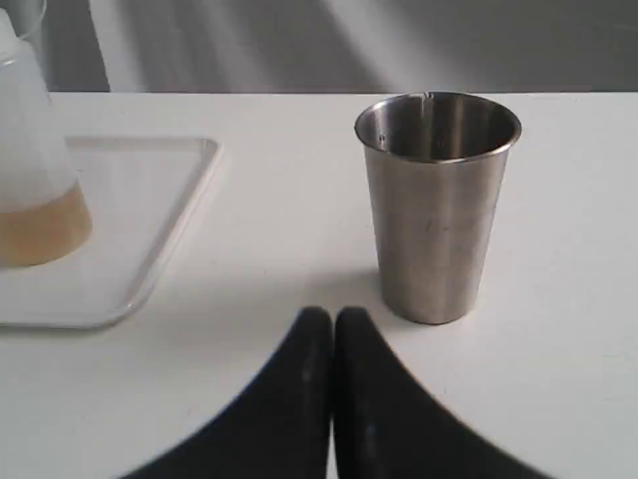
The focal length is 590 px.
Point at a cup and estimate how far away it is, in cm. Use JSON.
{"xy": [436, 213], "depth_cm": 31.3}
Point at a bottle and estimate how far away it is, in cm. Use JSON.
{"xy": [8, 140], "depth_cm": 40.2}
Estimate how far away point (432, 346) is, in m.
0.364
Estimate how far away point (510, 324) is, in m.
0.379
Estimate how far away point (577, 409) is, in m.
0.324
